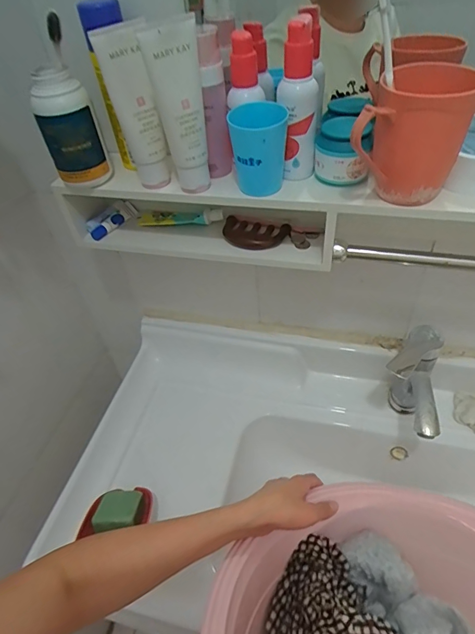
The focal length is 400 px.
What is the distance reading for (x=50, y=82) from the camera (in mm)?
463

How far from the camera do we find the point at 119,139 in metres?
0.51

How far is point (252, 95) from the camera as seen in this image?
0.44 m

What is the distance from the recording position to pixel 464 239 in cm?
54.2

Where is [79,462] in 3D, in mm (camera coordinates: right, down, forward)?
(-263, 243, 672)

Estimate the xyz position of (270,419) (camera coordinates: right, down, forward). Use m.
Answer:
(0.060, 0.185, 0.725)

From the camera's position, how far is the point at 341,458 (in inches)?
28.59

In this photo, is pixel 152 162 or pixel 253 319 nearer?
pixel 152 162

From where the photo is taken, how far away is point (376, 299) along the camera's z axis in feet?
2.15

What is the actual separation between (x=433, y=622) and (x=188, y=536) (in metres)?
0.28

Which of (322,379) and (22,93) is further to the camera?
(322,379)

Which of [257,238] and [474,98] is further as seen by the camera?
[257,238]

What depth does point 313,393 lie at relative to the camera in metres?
0.74

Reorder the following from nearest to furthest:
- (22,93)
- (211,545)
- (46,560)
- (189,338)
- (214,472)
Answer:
(46,560) → (211,545) → (22,93) → (214,472) → (189,338)

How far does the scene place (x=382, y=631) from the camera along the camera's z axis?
15.19 inches

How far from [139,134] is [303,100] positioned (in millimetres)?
186

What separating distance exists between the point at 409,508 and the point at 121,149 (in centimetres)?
58.7

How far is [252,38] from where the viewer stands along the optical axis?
419 mm

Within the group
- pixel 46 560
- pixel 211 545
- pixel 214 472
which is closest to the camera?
pixel 46 560

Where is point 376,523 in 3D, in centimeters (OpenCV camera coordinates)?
(17.9, 26.5, 51.7)

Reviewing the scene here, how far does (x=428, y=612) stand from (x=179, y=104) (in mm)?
612

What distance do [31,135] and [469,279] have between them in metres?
0.69

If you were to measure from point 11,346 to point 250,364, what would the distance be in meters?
0.45
